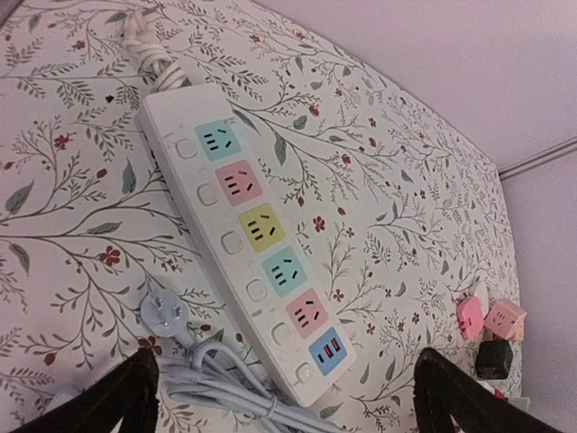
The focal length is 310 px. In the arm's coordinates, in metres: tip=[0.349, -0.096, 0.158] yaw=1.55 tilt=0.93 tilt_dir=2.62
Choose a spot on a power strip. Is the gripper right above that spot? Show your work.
Power strip: pixel (261, 274)
Going straight down, the gripper lands at: (182, 338)
Gap right in the image ~ 0.059 m
Gap up in the image ~ 0.053 m
Image right, in the arm's axes = (cos(yaw), sin(yaw)) = (cos(1.55), sin(1.55)) = (0.021, 1.000)
Image up, in the arm's axes = (-sin(yaw), cos(yaw)) = (-1.000, 0.021)
Move = gap right * image right + gap up * image up = 0.059 * (0.021, 1.000) + 0.053 * (-1.000, 0.021) = (-0.052, 0.060) m
Target = tip + move = (0.349, -0.096) + (-0.052, 0.060) = (0.297, -0.036) m
Length of the move = sqrt((-0.052)**2 + 0.060**2) = 0.079 m
Lined up (within 0.02 m)? 0.079 >= 0.02, so no
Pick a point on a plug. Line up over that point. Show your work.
Plug: pixel (163, 310)
Going straight down, the gripper lands at: (182, 338)
Gap right in the image ~ -0.015 m
Gap up in the image ~ 0.020 m
Image right, in the arm's axes = (cos(yaw), sin(yaw)) = (cos(1.55), sin(1.55)) = (0.021, 1.000)
Image up, in the arm's axes = (-sin(yaw), cos(yaw)) = (-1.000, 0.021)
Move = gap right * image right + gap up * image up = -0.015 * (0.021, 1.000) + 0.020 * (-1.000, 0.021) = (-0.020, -0.015) m
Target = tip + move = (0.349, -0.096) + (-0.020, -0.015) = (0.329, -0.111) m
Length of the move = sqrt((-0.020)**2 + (-0.015)**2) = 0.025 m
Lined up before moving (within 0.02 m)? 0.025 >= 0.02, so no
